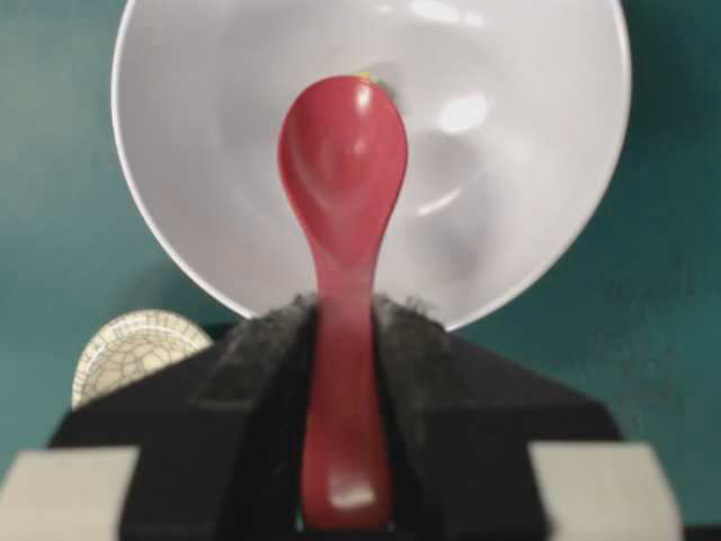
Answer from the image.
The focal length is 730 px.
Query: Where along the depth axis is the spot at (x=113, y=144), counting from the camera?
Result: I'd estimate 28.9 centimetres.
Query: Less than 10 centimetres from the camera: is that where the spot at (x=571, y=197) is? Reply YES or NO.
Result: NO
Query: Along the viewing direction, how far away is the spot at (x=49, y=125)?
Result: The spot at (x=49, y=125) sits about 29.3 centimetres away.
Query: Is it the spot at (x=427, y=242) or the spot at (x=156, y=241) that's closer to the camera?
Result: Should be the spot at (x=427, y=242).
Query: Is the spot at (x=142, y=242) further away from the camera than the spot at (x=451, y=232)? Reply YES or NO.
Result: YES
